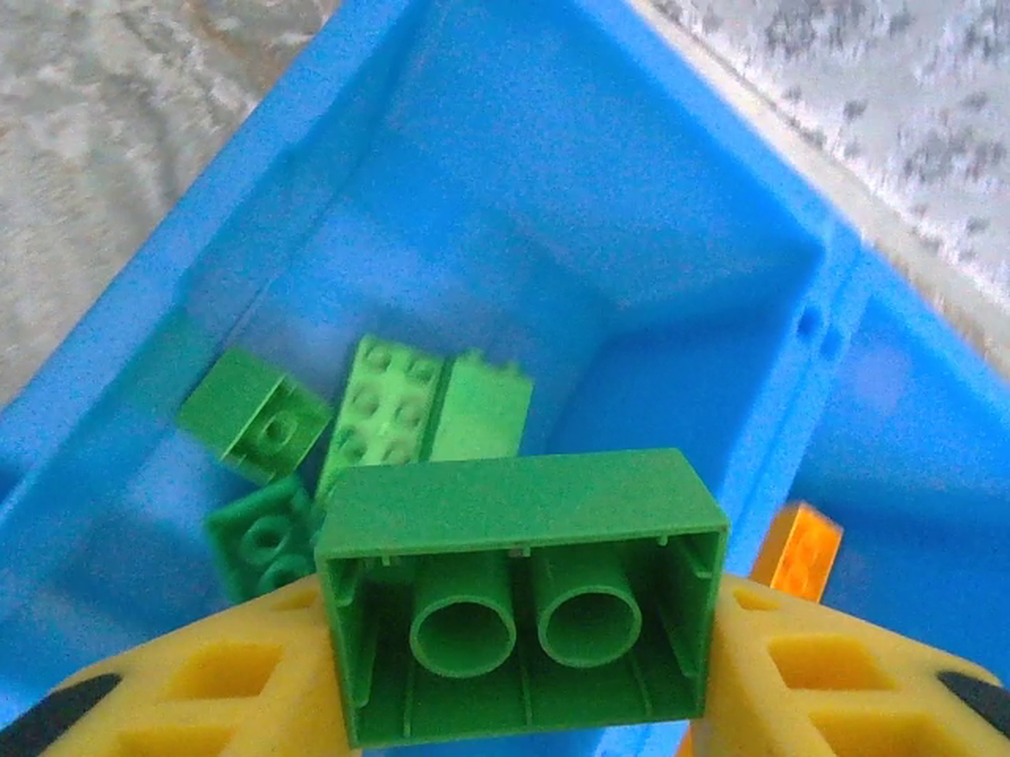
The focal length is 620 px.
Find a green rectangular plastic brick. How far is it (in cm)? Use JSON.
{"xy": [490, 592], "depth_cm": 7.5}
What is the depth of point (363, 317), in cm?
23.9
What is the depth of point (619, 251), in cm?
24.1
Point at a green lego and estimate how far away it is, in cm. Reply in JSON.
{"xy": [258, 418], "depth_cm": 20.3}
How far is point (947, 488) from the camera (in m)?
0.266
